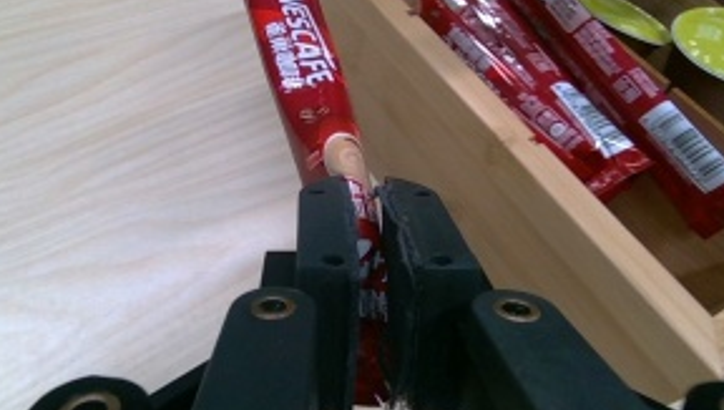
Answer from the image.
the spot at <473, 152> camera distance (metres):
0.189
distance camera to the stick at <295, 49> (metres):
0.118
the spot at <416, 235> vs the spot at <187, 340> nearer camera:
spot at <416, 235>
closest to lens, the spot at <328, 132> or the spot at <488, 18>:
spot at <328, 132>
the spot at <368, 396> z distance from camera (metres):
0.085
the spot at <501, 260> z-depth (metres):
0.196
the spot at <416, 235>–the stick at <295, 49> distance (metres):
0.055
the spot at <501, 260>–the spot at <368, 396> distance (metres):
0.121
